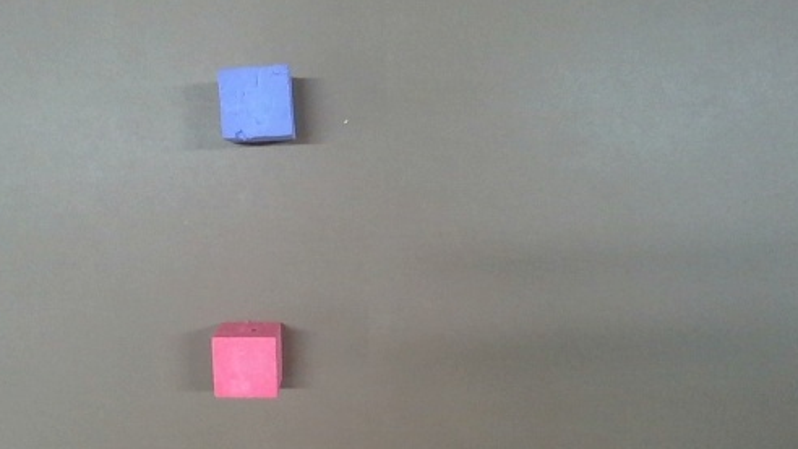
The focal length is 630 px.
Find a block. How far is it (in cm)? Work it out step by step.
Position in the image: (255, 94)
Edges: (254, 67), (259, 142)
Apparent size = √((259 - 254)² + (142 - 67)²) = 75 px
Real size ≈ 6.3 cm
Distance = focal length · real size / apparent size = 630 · 6.3 / 75 = 52.9 cm
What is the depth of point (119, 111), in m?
0.603
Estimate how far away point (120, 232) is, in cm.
62.6
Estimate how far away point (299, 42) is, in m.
0.588
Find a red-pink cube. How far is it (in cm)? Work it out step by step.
Position in the image: (244, 346)
Edges: (213, 360), (281, 360)
Apparent size = 281 - 213 = 68 px
Real size ≈ 6.4 cm
Distance = focal length · real size / apparent size = 630 · 6.4 / 68 = 59.3 cm
